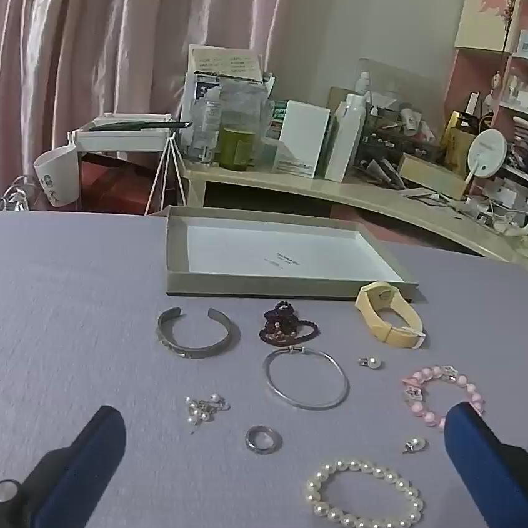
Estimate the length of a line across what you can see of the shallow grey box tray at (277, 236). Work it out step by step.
True span: about 30.6 cm
Opposite edges: (165, 251), (395, 257)
Apparent span = sqrt((395 - 165)^2 + (257 - 251)^2) = 230 px
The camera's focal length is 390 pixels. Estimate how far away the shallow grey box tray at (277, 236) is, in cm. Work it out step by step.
Depth = focal length * true span / apparent span = 390 * 30.6 / 230 = 51.9 cm
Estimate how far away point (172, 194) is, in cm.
79.4
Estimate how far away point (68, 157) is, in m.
0.62
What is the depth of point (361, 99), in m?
1.04
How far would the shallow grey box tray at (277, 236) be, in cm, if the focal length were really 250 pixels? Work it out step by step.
Depth = focal length * true span / apparent span = 250 * 30.6 / 230 = 33.3 cm
